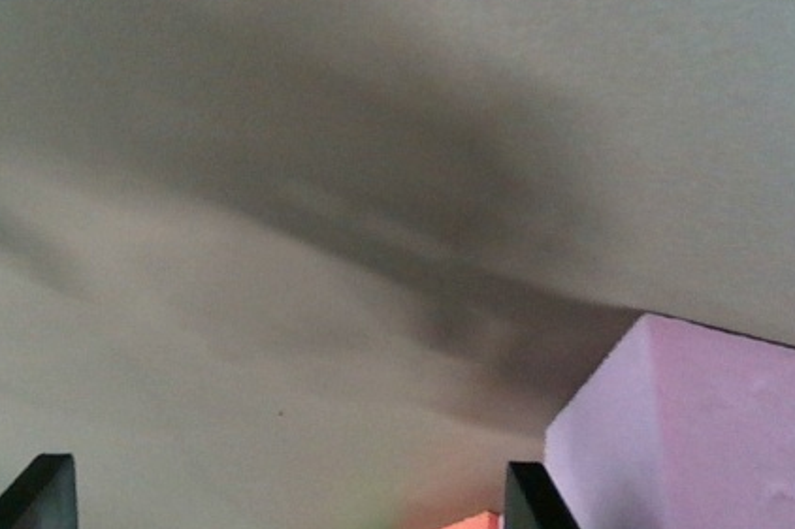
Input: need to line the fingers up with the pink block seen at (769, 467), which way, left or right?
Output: Pretty sure it's right.
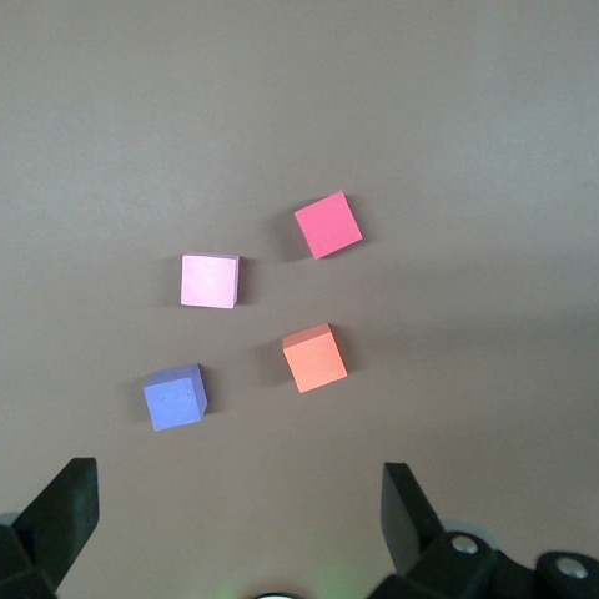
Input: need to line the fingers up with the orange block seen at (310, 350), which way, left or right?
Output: Pretty sure it's right.
